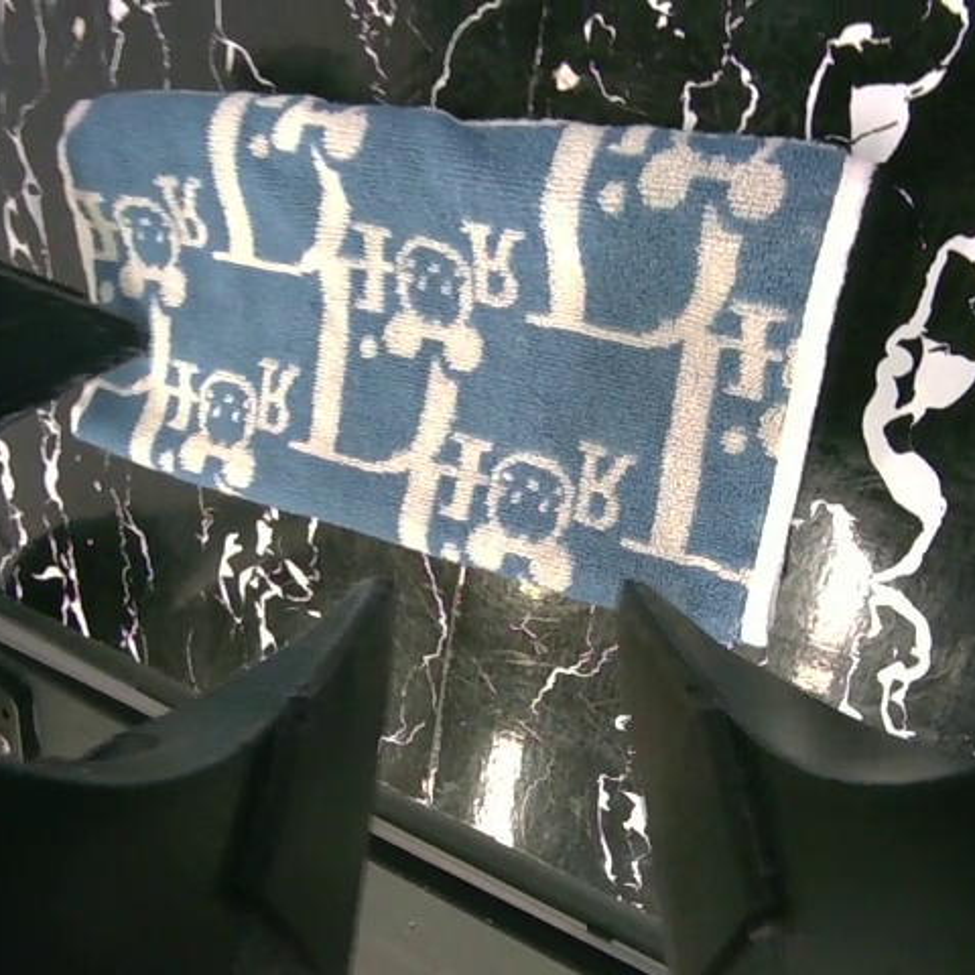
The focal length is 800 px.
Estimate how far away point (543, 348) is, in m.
0.215
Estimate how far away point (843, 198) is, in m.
0.170
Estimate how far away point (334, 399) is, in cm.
24.8
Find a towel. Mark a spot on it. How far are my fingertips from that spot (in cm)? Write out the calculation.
Where the fingertips would meet: pixel (504, 600), depth ≈ 14.9 cm
Towel: pixel (521, 350), depth ≈ 21.8 cm
Forward = object depth - fingertip depth = 21.8 - 14.9 = 6.9 cm
Right of the fingertips ≈ 0.4 cm
Down from the fingertips ≈ -5.9 cm
Total distance = sqrt(forward^2 + right^2 + down^2) = sqrt(6.9^2 + 0.4^2 + (-5.9)^2) = 9.1 cm
